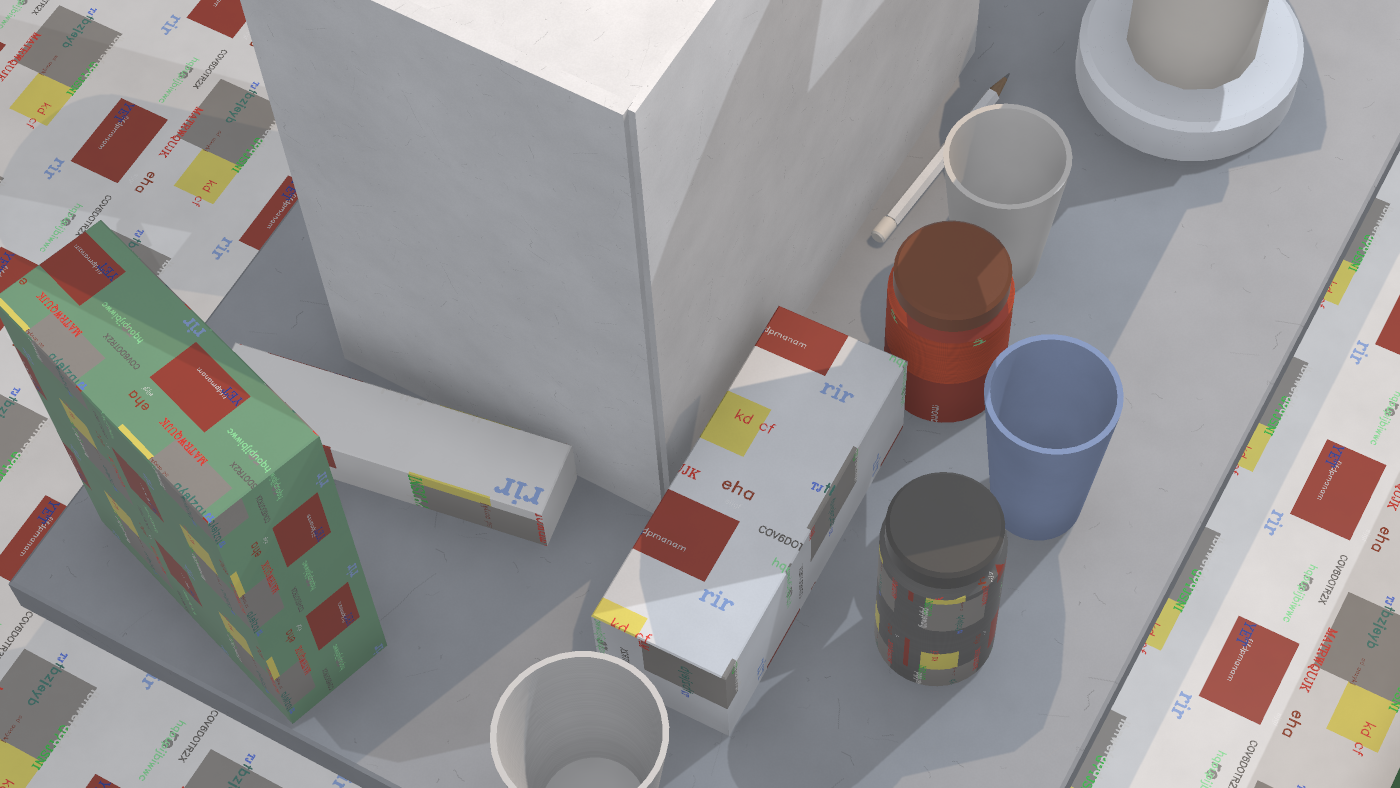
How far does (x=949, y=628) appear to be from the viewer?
125.1cm

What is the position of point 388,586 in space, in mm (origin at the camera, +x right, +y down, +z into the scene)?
(-159, 98, 1353)

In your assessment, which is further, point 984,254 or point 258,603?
point 984,254

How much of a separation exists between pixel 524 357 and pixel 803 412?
0.464 ft

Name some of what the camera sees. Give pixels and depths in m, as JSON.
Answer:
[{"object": "box", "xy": [197, 468], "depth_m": 1.141}]

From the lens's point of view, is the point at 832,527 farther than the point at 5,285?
No

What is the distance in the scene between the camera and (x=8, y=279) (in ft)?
7.646

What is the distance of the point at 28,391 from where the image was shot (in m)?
2.272

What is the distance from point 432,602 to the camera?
1.347 metres

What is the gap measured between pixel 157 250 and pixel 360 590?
1.135m

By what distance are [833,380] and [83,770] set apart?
997 millimetres

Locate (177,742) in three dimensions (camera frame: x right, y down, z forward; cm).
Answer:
(-41.6, 27.7, 210.4)

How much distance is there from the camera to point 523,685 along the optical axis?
122.3 centimetres

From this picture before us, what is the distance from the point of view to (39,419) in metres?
2.258

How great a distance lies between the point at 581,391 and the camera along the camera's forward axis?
4.250ft

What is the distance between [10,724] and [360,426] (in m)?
0.883

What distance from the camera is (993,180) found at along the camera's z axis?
1.418 metres
